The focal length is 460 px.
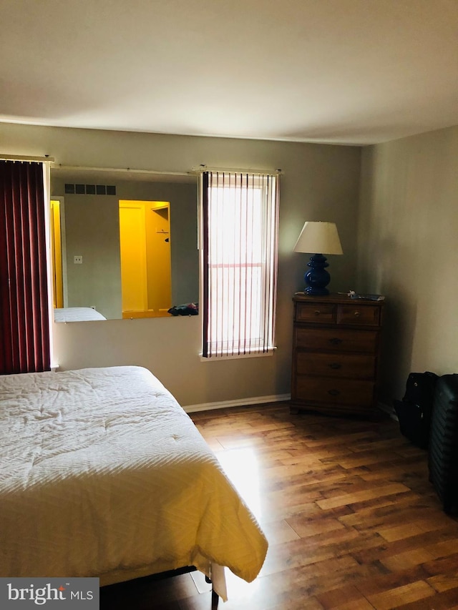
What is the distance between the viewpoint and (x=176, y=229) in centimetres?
373

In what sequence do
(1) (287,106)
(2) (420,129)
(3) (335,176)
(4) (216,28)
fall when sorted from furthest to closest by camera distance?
(3) (335,176)
(2) (420,129)
(1) (287,106)
(4) (216,28)

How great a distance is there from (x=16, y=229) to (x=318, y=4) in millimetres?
2571

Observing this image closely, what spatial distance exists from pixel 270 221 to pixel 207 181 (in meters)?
0.64

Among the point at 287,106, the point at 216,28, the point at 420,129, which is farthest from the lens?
the point at 420,129

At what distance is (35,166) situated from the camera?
3.29m

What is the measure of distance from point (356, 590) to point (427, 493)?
1.00 meters

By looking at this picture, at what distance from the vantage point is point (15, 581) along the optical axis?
1.52 m

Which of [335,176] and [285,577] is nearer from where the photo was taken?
[285,577]

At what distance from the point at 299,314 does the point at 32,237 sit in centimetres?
214

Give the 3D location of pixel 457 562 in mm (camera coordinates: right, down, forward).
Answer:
(1082, 1219, 2166)

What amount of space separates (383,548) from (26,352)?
2690mm

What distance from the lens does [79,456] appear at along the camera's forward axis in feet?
5.93

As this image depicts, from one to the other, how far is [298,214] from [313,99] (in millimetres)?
1493

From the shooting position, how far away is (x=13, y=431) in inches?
81.4

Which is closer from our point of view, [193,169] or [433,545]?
[433,545]

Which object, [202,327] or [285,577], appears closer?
[285,577]

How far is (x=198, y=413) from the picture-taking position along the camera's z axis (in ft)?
13.0

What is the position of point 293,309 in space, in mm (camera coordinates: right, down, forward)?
(560, 38, 3998)

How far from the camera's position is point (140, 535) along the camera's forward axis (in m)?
1.65

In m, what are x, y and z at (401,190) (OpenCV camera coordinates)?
(1.42, -0.94, 3.77)

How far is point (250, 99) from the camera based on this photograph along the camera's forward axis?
268 centimetres

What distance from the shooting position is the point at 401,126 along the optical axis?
3305 mm
